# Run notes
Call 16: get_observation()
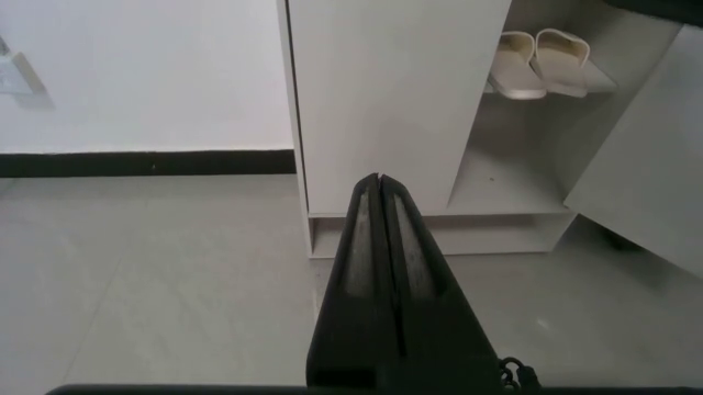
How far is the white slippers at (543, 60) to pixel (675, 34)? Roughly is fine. Best guess: 153 millimetres.
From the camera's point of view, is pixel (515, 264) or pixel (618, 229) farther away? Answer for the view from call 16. pixel (515, 264)
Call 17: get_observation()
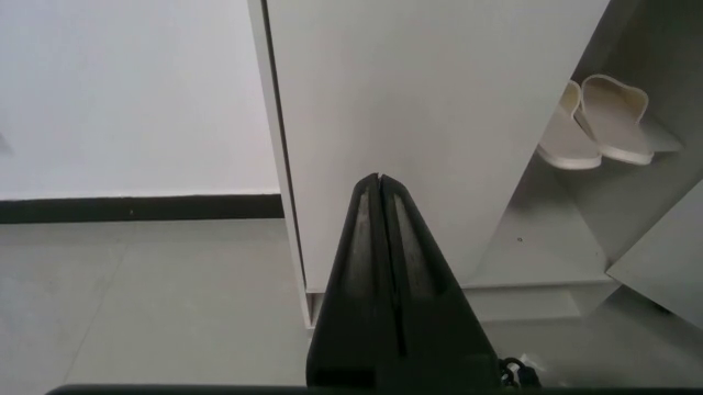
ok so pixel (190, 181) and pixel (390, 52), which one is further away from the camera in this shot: Pixel (190, 181) is more distant.
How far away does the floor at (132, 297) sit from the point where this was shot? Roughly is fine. It's roughly 652 millimetres from the lens.
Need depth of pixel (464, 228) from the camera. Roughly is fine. It's roughly 416 millimetres from the lens.
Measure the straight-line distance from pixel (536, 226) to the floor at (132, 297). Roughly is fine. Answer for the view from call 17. Just about 719 millimetres.
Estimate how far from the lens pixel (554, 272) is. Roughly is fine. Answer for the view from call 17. Roughly 548 millimetres.
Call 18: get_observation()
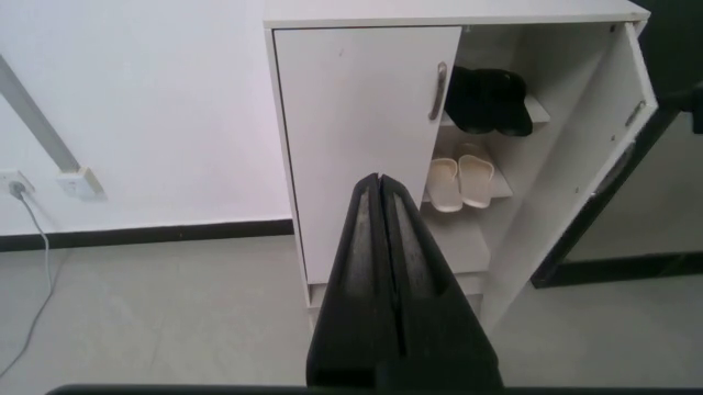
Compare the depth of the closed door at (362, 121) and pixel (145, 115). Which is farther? Probably pixel (145, 115).
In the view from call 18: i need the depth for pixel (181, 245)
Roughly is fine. About 1094 millimetres from the camera.
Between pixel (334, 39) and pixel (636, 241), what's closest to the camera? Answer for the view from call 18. It's pixel (334, 39).
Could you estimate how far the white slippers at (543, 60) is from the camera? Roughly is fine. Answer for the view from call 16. Around 552 millimetres.
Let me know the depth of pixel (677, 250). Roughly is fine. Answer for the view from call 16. The depth is 553 millimetres.
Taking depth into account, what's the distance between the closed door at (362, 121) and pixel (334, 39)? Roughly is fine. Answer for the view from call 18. Close to 128 millimetres.
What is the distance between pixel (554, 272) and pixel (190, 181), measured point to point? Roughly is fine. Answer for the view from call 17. My estimate is 654 millimetres.
